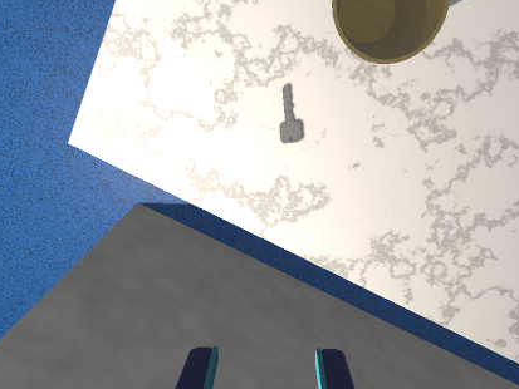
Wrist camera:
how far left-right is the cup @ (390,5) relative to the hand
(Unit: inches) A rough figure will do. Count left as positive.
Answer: -4
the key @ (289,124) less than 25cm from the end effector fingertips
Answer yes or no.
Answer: No.
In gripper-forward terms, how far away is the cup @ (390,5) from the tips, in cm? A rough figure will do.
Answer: 34
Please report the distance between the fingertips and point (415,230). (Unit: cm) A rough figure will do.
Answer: 38
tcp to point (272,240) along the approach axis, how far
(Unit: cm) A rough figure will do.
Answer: 35
